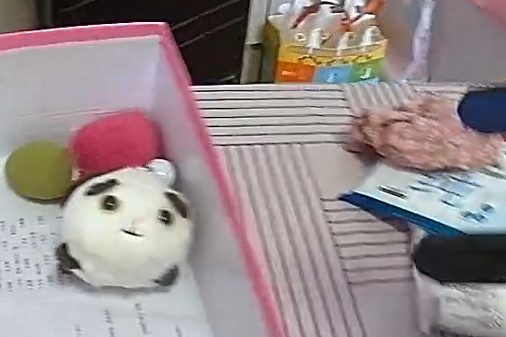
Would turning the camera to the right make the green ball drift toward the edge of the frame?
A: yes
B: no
A
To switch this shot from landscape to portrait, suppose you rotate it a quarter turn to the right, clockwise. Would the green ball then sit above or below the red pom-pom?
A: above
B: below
A
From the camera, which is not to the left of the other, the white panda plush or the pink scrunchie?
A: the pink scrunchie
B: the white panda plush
A
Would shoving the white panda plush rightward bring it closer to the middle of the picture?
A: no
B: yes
B
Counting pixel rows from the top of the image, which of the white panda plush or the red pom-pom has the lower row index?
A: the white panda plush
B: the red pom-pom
B
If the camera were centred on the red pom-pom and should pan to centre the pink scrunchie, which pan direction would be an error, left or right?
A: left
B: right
A
